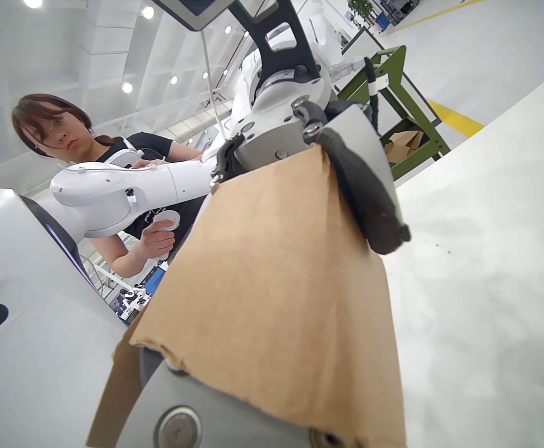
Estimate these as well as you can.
d(the spot at (160, 359), the spot at (435, 367)) (centimeters) = 31.6
the spot at (79, 63) range from camera (centimeters) = 292.0
the spot at (90, 309) camera range (centimeters) = 27.4
